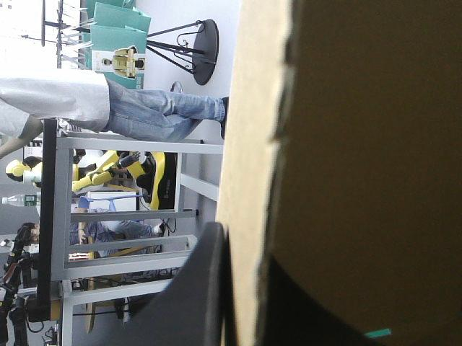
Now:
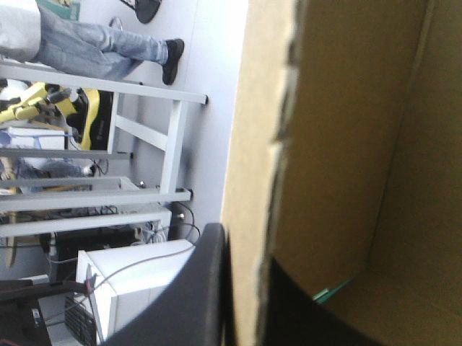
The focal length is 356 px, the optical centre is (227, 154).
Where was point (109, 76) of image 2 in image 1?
[171, 137]
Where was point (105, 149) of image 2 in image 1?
[172, 208]
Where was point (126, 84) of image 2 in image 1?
[187, 143]
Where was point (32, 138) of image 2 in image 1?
[108, 200]
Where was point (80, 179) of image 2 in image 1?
[151, 239]
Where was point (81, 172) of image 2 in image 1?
[152, 232]
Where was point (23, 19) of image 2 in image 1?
[94, 93]
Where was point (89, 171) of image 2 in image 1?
[159, 231]
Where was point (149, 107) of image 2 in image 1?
[210, 164]
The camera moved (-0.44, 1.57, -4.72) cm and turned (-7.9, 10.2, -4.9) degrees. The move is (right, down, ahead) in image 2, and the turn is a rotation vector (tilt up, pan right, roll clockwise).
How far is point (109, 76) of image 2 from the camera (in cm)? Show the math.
Same point in image 1: (171, 137)
Lens distortion: small
Corrected for the turn = (171, 137) rotated by (7.9, -10.2, 4.9) degrees = (106, 77)
Shift in x = 106 - 109 = -3 px, too small to triangulate
Depth ≈ 208.1 cm
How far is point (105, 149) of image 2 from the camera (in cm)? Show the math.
Same point in image 1: (172, 208)
Lens distortion: small
Corrected for the turn = (172, 208) rotated by (7.9, -10.2, 4.9) degrees = (103, 152)
Shift in y = 152 - 149 = 3 px, too small to triangulate
Depth ≈ 301.4 cm
